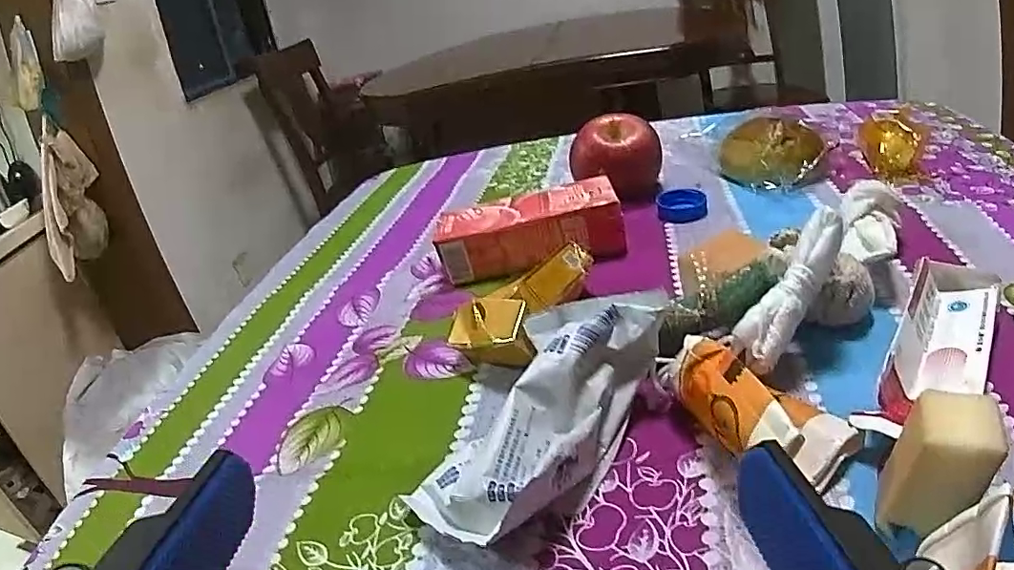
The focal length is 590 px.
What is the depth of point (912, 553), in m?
0.157
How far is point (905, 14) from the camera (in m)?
1.947
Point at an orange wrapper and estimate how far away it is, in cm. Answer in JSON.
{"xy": [732, 403], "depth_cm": 20.5}
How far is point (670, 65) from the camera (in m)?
1.198
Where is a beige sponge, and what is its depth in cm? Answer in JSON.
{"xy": [941, 451], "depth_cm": 14.6}
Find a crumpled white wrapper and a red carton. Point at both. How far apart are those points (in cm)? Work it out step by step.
Crumpled white wrapper: at (551, 415), depth ~ 24.1 cm
Red carton: at (533, 231), depth ~ 40.9 cm
Gap across the image ~ 9.5 cm
Depth gap = 40.9 - 24.1 = 16.8 cm
Straight-line distance = sqrt(gap across the image**2 + depth gap**2) = sqrt(9.5**2 + 16.8**2) = 19.3 cm
